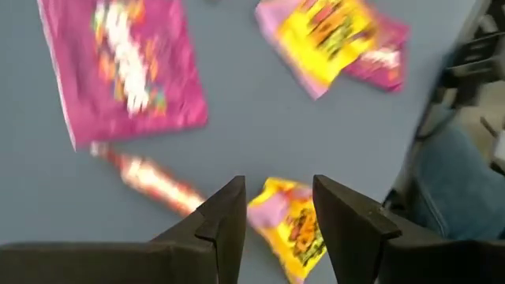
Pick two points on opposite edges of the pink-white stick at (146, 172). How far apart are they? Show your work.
Real span ~ 1.8 cm
Edge pixels: (137, 190), (153, 161)
Apparent span = sqrt((153 - 137)**2 + (190 - 161)**2) = 33 px
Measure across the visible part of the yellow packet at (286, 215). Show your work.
Real span ~ 6.5 cm
Edge pixels: (265, 182), (317, 261)
Apparent span = sqrt((317 - 265)**2 + (261 - 182)**2) = 95 px
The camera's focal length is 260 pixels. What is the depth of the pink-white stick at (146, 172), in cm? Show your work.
Depth = focal length * real span / apparent span = 260 * 1.8 / 33 = 14.2 cm
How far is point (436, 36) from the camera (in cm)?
27.9
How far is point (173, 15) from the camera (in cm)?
15.6
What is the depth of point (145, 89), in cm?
14.5
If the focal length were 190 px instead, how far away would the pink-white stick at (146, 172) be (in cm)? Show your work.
Depth = focal length * real span / apparent span = 190 * 1.8 / 33 = 10.4 cm
